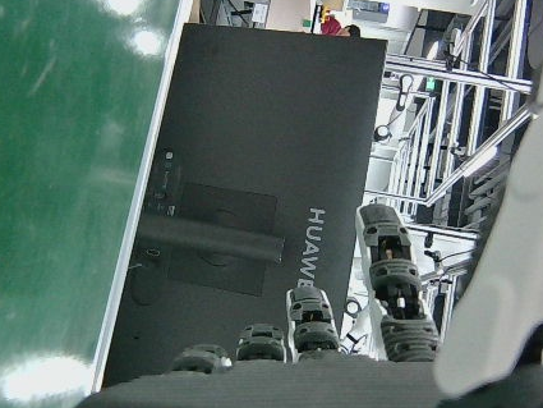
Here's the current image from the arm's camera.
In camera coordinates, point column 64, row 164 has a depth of 0.198 metres.
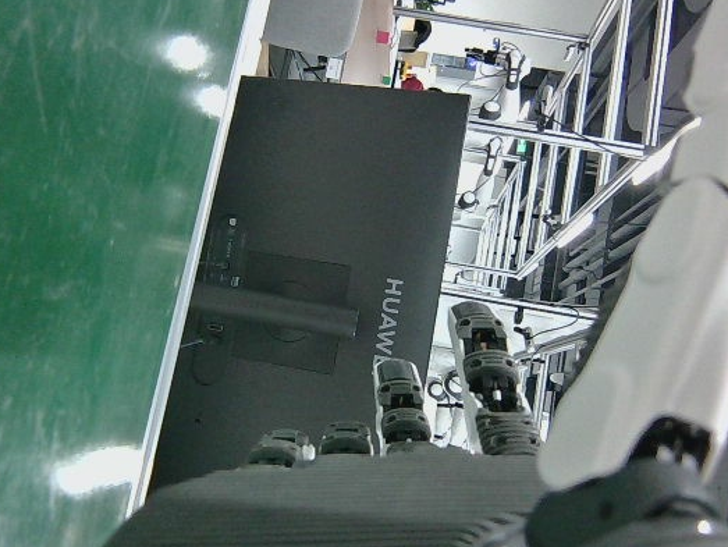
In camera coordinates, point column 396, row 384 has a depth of 0.224 metres.
